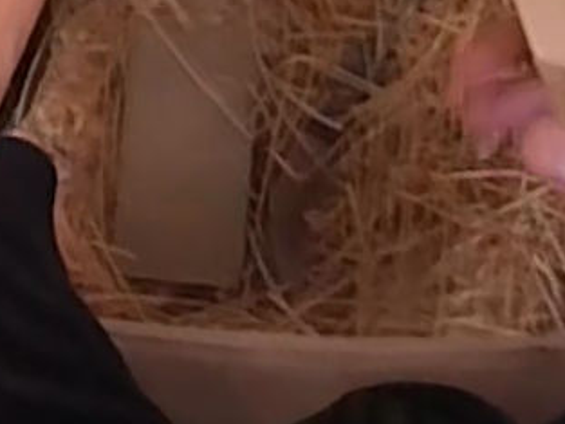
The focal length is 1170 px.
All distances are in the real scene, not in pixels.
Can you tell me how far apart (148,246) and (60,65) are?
0.170 meters

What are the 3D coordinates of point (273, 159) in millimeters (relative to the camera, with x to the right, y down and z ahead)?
(-8, -42, 946)

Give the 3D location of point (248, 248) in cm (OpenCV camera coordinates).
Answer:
(-2.8, 2.9, 95.3)

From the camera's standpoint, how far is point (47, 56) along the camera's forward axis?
3.149 feet

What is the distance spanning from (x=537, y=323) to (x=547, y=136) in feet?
2.115

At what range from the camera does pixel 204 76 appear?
922 mm

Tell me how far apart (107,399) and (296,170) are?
425 mm

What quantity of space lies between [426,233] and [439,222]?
13 mm

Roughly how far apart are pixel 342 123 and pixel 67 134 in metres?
0.233

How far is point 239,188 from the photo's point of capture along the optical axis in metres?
0.943

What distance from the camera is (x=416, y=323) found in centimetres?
97.1

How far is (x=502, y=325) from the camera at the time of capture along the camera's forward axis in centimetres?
98.4

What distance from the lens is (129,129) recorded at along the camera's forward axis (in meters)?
0.935

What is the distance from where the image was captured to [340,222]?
0.967 metres

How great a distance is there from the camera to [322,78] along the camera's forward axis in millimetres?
934

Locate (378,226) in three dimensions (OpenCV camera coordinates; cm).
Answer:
(7.4, 1.1, 94.8)

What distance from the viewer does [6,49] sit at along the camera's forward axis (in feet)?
1.208

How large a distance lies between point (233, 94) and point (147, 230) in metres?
0.131
